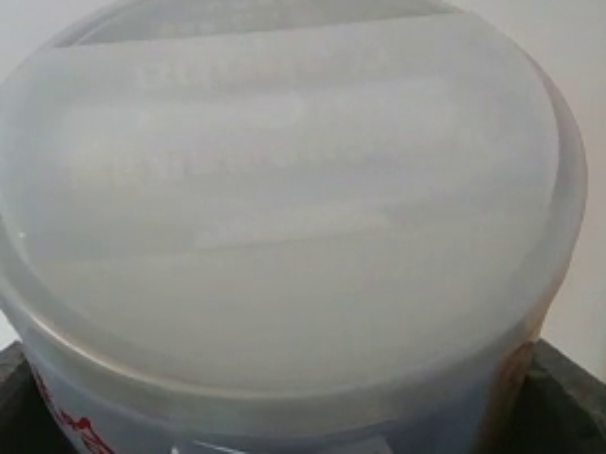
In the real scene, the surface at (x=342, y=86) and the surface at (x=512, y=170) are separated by 0.021 metres, point to point.
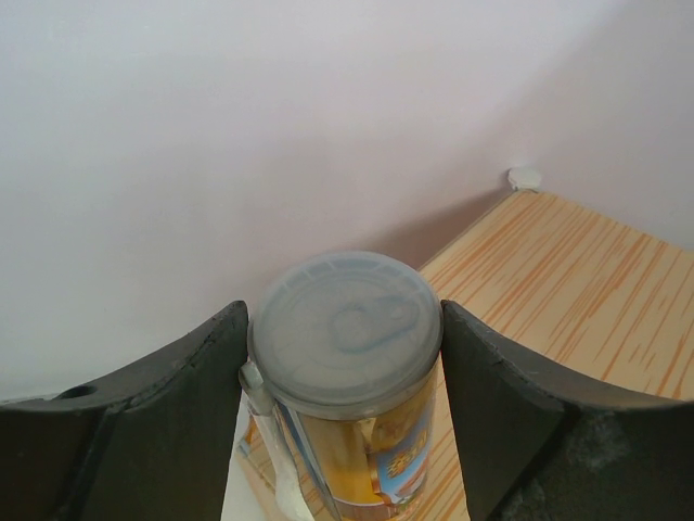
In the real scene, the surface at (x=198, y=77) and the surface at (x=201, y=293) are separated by 0.272 metres, point to point.
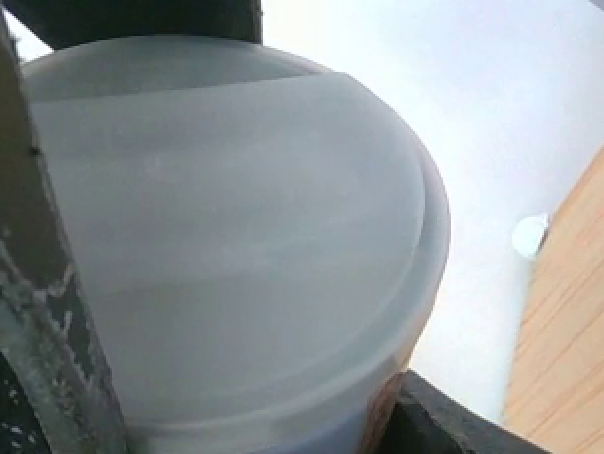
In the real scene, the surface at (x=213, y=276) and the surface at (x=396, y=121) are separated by 0.033 metres, point to point.
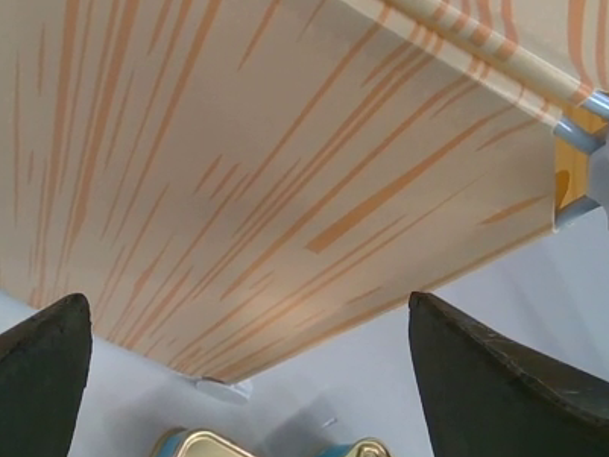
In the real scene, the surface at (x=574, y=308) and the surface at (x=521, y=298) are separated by 0.064 metres, point to point.
